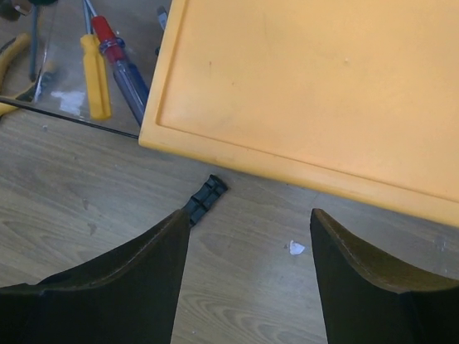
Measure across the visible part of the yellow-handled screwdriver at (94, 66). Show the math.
Real span ≈ 9.7 cm
Edge pixels: (86, 5), (101, 120)
Span in the image = sqrt((101 - 86)^2 + (120 - 5)^2) = 116 px
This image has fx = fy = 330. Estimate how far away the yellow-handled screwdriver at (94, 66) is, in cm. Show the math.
Distance from the camera = focal length * real span / span in the image = 330 * 9.7 / 116 = 27.6 cm
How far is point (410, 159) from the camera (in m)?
0.200
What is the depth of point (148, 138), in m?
0.201
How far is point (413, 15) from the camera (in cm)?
19.8
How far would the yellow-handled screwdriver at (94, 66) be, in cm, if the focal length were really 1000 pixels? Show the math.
Distance from the camera = focal length * real span / span in the image = 1000 * 9.7 / 116 = 83.6 cm
